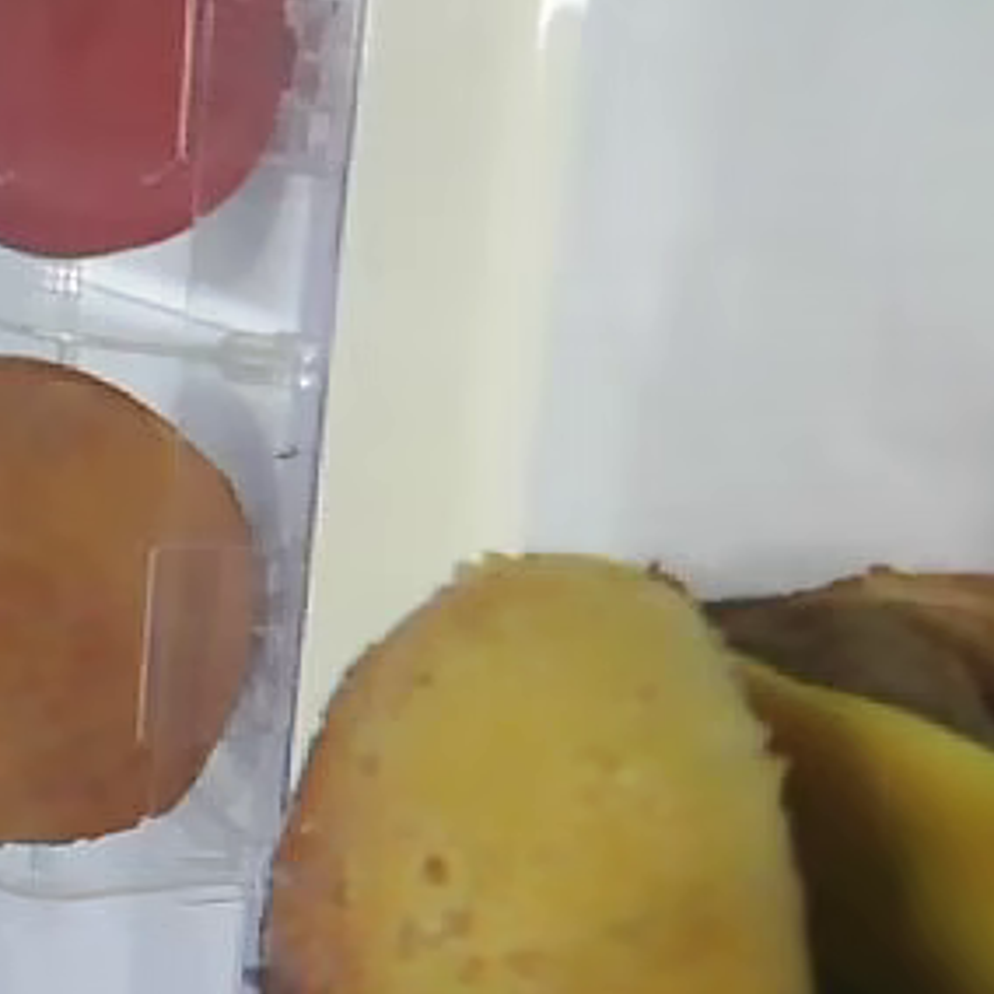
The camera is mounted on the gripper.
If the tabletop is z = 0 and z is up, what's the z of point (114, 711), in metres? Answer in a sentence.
Its height is 0.033 meters.
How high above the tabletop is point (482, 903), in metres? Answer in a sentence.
It's 0.081 meters up.
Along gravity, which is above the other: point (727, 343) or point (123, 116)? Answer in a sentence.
Point (123, 116) is higher.
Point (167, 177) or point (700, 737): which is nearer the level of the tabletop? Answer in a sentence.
Point (167, 177) is lower.
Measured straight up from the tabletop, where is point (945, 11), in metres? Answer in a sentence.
Its height is 0.000 meters.
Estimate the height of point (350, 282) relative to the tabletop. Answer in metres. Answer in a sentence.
Its height is 0.021 meters.
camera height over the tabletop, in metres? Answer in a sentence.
It's 0.135 meters up.
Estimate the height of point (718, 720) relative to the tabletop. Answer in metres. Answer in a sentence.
It's 0.065 meters up.
